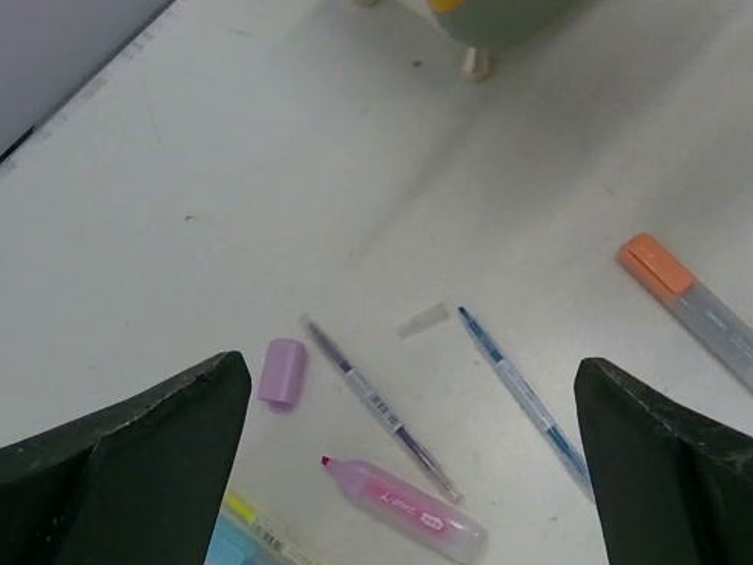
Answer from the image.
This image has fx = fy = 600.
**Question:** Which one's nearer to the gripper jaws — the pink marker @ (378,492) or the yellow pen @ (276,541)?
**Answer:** The pink marker.

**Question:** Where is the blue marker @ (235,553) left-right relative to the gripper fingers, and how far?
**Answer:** 0.106 m left.

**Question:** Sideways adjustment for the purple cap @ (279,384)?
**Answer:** 0.088 m left.

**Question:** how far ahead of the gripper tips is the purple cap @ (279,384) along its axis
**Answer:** Approx. 0.113 m.

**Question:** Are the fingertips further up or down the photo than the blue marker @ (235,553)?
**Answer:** Up.

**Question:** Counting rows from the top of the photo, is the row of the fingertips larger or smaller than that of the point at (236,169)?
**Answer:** Larger.

